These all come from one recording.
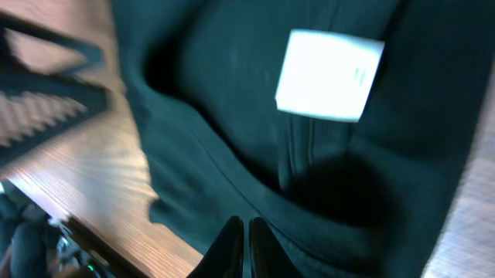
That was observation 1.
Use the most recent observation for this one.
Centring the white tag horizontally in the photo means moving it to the left.
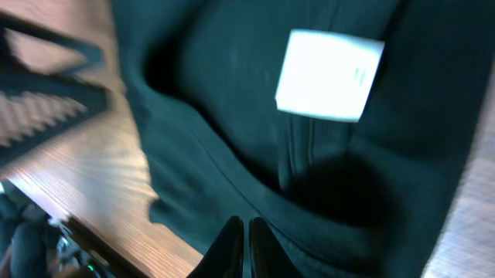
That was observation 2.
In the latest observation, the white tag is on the right.
